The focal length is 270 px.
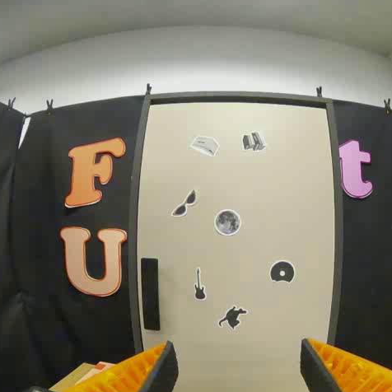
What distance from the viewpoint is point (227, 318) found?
42.6 cm

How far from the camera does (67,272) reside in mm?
1089

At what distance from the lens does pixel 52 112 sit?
4.258 feet

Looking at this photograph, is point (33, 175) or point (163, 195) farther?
point (33, 175)

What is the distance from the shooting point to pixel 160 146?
1.663 feet

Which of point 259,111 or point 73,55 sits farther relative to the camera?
point 73,55

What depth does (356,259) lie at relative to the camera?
40.57 inches

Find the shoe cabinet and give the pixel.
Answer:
(239, 255)

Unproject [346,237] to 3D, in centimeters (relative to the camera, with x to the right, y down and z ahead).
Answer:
(67.4, 19.9, 106.0)

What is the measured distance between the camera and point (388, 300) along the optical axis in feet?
2.968

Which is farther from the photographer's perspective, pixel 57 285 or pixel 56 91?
pixel 56 91

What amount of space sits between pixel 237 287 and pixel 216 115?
370 mm

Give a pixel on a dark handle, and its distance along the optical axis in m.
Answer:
[150,294], 0.431 m

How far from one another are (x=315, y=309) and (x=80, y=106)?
1443 millimetres

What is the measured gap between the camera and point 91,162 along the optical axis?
1.179 m

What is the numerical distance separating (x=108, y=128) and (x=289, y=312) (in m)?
1.170

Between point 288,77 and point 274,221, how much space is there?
143.2 cm

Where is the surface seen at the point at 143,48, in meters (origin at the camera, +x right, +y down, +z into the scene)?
(-0.406, -1.207, 1.614)

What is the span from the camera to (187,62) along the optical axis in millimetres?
1548
